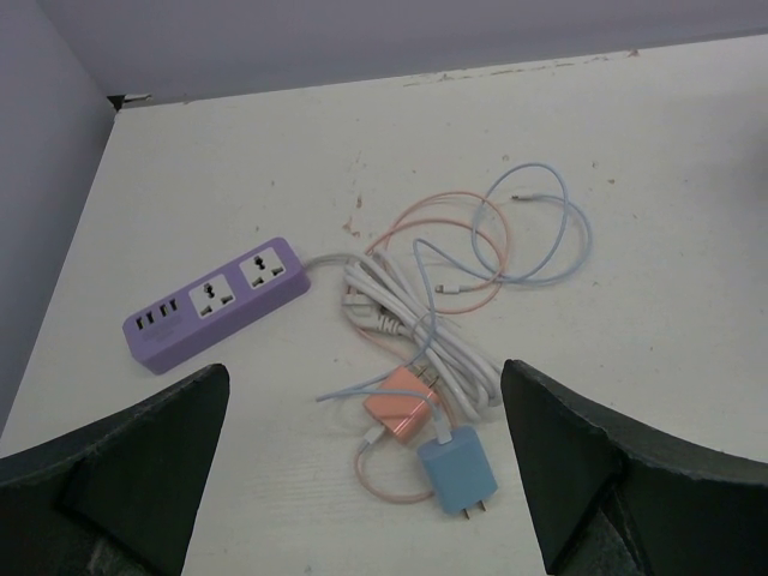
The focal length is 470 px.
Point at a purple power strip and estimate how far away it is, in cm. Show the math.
Location: (185, 323)
Edge pixels: (131, 352), (299, 262)
Span in the image = sqrt((299 - 131)**2 + (352 - 262)**2) = 191 px
Physical span ~ 15.7 cm
Distance = focal length * physical span / span in the image = 470 * 15.7 / 191 = 38.6 cm
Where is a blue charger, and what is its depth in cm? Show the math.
Location: (457, 467)
Edge pixels: (446, 443), (474, 504)
Span in the image = sqrt((474 - 446)**2 + (504 - 443)**2) = 67 px
Physical span ~ 4.5 cm
Distance = focal length * physical span / span in the image = 470 * 4.5 / 67 = 31.6 cm
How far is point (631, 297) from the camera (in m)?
0.401
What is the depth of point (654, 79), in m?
0.537
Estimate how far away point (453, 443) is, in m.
0.316
